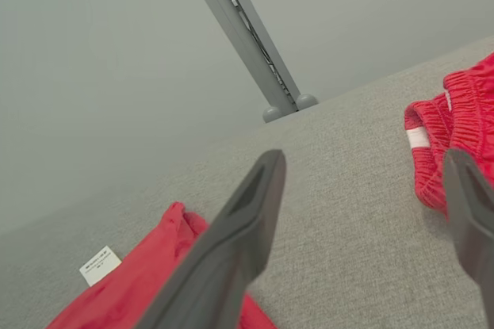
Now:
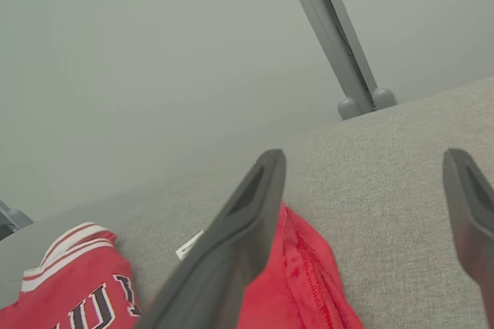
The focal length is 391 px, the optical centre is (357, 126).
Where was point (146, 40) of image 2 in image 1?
[53, 61]
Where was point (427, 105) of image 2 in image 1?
[332, 104]
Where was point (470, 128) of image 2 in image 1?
[364, 121]
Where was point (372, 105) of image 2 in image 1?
[298, 111]
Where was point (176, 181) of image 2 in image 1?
[87, 202]
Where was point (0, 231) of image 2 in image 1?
out of view
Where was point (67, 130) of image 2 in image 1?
out of view
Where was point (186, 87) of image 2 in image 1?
[102, 107]
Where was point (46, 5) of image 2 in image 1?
out of view
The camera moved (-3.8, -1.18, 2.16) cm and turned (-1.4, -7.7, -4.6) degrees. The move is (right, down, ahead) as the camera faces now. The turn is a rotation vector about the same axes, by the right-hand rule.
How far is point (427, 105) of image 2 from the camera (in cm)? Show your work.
Match in image 1: (332, 104)
Lens distortion: small
Corrected for the turn = (332, 104) rotated by (1.4, 7.7, 4.6) degrees = (387, 95)
Parallax in x = 387 - 427 = -40 px
Pixels from centre = 387 - 357 = 30 px
Depth = (focal length * move right - pixels from centre * move ahead) / parallax = (391 * (-3.8) - 30 * 2.16) / (-40) = (-1485.8 - 64.8) / (-40) = -1550.6 / (-40) = 38.8 cm
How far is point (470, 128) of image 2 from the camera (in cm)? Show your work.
Match in image 1: (364, 121)
Lens distortion: small
Corrected for the turn = (364, 121) rotated by (1.4, 7.7, 4.6) degrees = (418, 114)
Parallax in x = 418 - 470 = -52 px
Pixels from centre = 418 - 357 = 61 px
Depth = (focal length * move right - pixels from centre * move ahead) / parallax = (391 * (-3.8) - 61 * 2.16) / (-52) = (-1485.8 - 131.76) / (-52) = -1617.56 / (-52) = 31.1 cm
